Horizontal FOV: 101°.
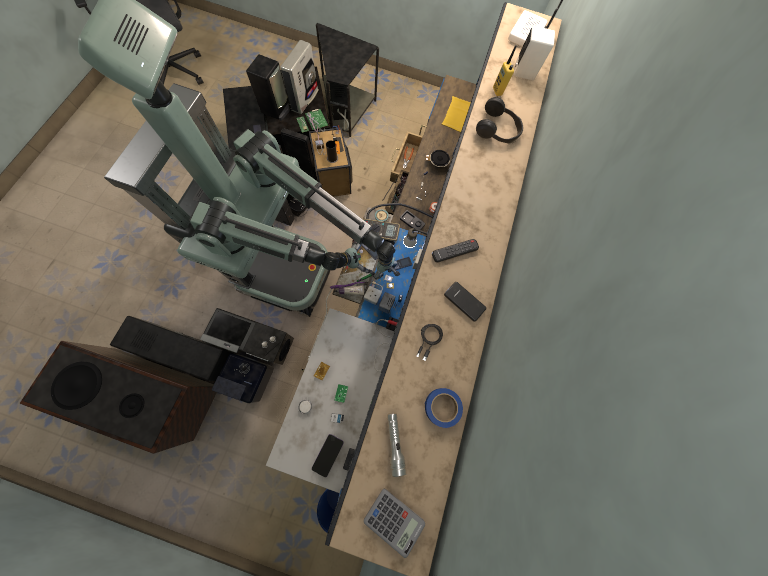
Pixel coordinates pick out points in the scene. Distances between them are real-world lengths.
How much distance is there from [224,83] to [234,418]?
2.782 m

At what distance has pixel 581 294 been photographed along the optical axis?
2.045ft

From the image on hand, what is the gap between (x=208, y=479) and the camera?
190.9 centimetres

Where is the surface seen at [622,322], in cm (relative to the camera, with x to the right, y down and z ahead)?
(37.0, 5.4, 49.2)

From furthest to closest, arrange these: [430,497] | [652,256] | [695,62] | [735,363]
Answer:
[430,497] > [695,62] > [652,256] > [735,363]

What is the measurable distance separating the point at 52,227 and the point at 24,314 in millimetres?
644

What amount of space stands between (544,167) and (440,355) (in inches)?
29.04

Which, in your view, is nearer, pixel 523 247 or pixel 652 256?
pixel 652 256

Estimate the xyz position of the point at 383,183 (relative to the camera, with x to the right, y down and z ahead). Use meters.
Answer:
(-0.004, -0.859, 2.604)

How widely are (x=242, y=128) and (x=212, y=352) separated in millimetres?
1567

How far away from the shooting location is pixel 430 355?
1024mm

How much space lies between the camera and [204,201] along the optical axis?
4.377ft

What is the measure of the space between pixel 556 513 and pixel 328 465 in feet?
3.334

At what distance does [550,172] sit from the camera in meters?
1.019

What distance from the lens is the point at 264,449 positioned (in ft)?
6.485

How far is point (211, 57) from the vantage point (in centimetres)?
286.7

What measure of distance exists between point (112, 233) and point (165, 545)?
2053mm

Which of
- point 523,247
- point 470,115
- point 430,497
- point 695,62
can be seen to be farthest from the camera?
point 470,115

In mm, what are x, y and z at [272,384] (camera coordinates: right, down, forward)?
(-736, 637, 2091)

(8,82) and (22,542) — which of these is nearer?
(22,542)

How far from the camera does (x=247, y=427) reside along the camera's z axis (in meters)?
2.006

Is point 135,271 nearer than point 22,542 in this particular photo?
No

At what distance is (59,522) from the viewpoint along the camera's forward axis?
159.4 centimetres
